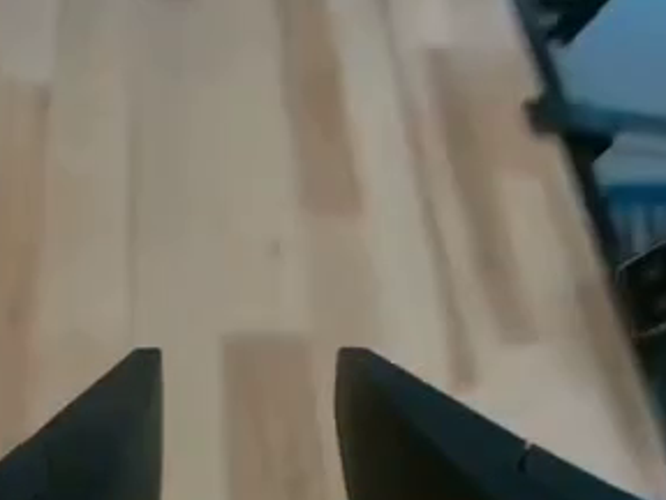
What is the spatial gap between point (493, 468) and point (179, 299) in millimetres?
304

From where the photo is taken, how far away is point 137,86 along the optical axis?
419mm

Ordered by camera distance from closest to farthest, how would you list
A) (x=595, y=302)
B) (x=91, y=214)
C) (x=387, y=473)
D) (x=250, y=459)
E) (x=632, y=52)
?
(x=387, y=473) → (x=250, y=459) → (x=91, y=214) → (x=595, y=302) → (x=632, y=52)

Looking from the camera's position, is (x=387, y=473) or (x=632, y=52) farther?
(x=632, y=52)

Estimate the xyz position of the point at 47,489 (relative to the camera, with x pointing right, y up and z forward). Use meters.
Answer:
(-0.024, -0.020, 0.060)

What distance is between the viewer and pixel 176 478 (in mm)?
321

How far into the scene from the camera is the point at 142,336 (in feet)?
1.137

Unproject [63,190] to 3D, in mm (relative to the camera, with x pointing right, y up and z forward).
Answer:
(-139, 31, 370)

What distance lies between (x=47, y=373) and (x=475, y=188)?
0.895 ft

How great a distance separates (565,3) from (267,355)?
599 mm

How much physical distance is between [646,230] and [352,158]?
0.182 meters

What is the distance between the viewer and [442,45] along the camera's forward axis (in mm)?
527

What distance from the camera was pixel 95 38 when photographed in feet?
1.399

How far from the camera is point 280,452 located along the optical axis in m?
0.344

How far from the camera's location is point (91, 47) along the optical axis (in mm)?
422

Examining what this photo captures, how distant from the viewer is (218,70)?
446 mm

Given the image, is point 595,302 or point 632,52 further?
point 632,52

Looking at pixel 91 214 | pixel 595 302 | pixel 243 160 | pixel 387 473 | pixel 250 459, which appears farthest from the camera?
pixel 595 302

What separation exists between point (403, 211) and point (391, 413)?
359 mm

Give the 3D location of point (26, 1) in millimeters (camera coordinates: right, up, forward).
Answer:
(-182, 149, 422)

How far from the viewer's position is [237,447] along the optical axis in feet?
1.108

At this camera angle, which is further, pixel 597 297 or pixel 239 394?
pixel 597 297

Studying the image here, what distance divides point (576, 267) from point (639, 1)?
78.91 inches
